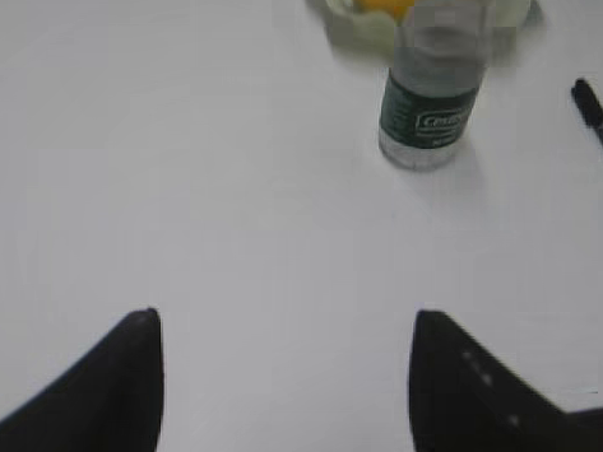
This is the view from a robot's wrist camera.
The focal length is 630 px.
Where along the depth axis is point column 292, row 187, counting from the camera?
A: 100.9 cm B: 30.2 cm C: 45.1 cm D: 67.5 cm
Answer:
C
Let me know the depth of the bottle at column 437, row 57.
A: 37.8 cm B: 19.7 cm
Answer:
A
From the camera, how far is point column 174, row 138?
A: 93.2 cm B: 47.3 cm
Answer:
B
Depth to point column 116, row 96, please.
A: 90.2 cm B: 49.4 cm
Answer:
B
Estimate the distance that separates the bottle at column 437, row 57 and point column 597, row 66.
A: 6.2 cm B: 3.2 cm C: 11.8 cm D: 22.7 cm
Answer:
D
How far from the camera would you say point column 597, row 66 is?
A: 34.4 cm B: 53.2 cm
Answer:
B
